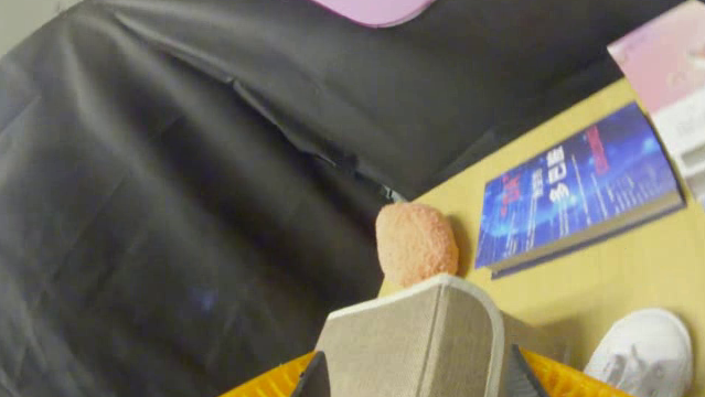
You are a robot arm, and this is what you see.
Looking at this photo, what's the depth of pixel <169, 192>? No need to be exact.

29 in

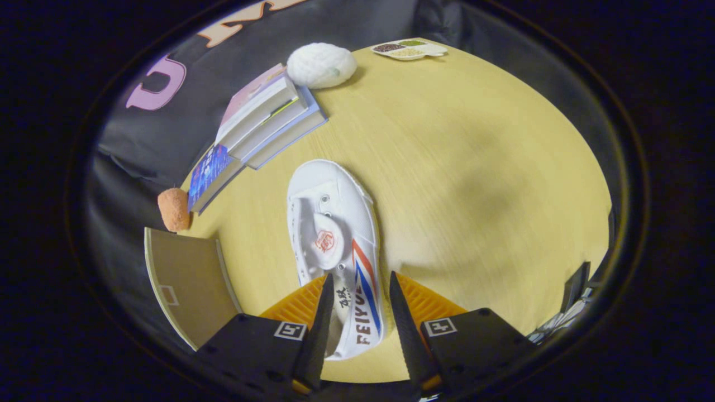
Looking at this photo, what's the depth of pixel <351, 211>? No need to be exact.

7 in

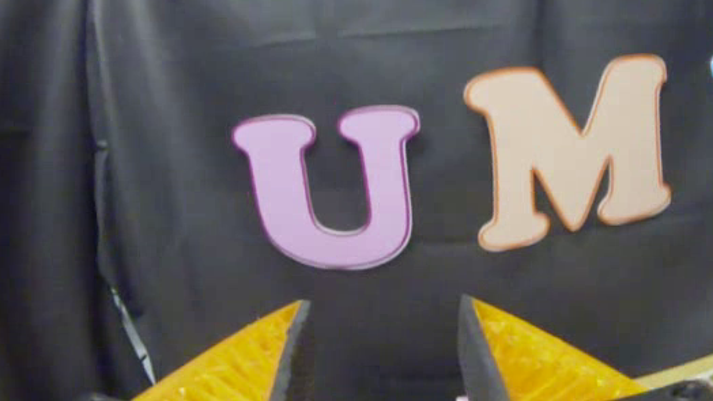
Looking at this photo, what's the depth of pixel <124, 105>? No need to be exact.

33 in

